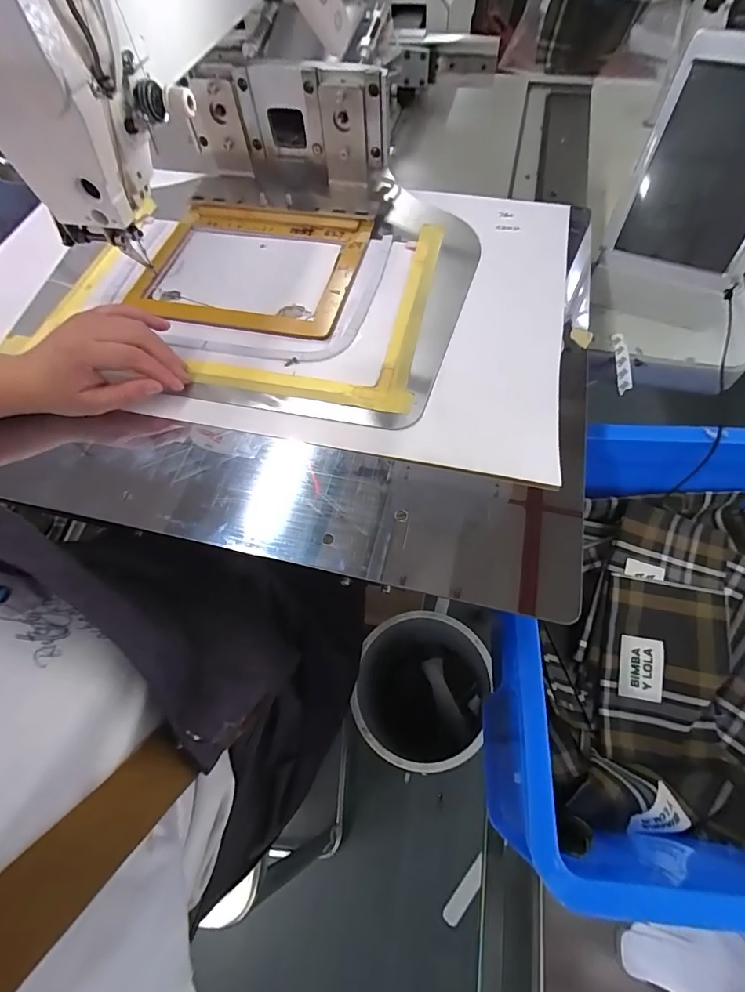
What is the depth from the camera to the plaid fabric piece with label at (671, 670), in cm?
44.7
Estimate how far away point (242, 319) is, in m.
0.441
